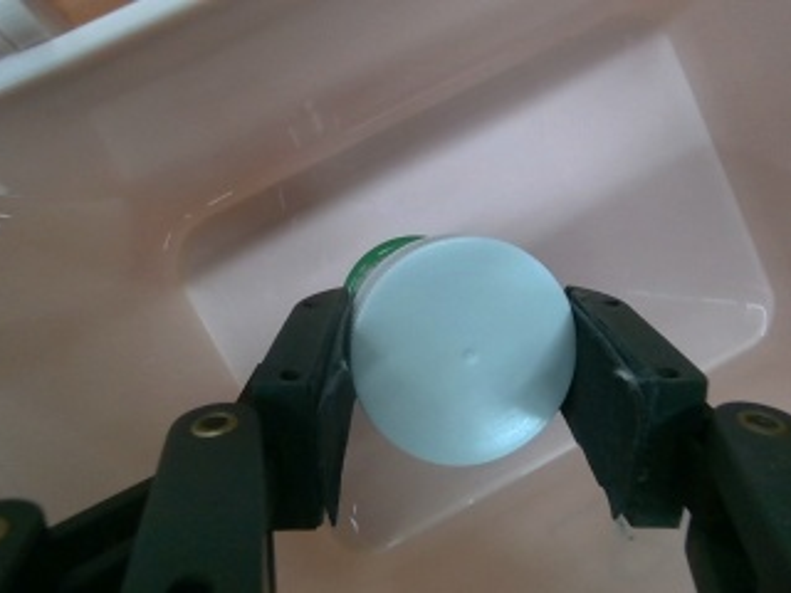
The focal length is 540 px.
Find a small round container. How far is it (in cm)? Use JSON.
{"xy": [463, 354], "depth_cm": 9.3}
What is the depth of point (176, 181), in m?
0.149
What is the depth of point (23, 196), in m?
0.093
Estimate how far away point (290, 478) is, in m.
0.075
